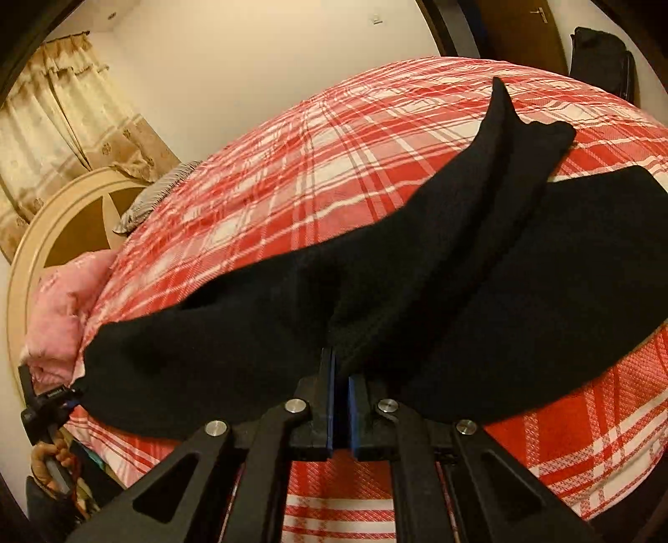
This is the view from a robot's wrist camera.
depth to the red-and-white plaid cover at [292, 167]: 34.6 centimeters
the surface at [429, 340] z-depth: 11.1 centimeters
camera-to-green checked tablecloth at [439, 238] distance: not visible
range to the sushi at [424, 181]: no sushi in view
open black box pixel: not in frame
